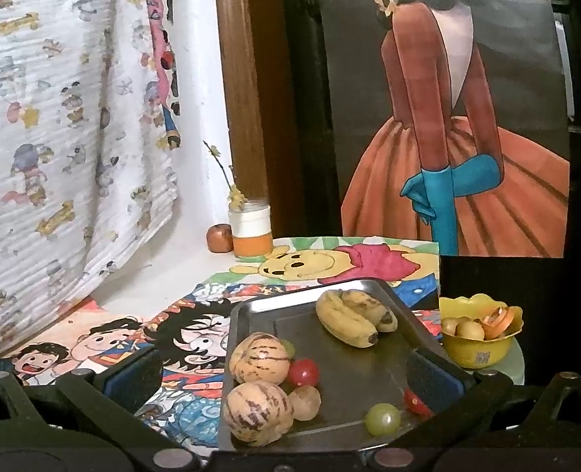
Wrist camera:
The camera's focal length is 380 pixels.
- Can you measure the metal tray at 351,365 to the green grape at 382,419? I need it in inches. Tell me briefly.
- 4 in
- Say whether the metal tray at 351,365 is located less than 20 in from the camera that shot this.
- yes
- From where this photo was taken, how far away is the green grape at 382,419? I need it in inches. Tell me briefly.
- Its depth is about 9 in.
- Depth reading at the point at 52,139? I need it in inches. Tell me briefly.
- About 17 in from the camera.
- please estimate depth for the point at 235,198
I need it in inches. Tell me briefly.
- Around 25 in.
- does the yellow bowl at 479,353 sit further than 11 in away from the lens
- yes
